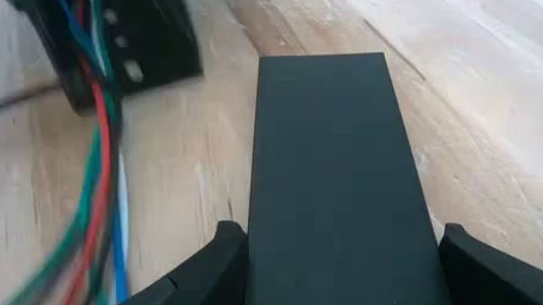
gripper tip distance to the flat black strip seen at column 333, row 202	1.6 centimeters
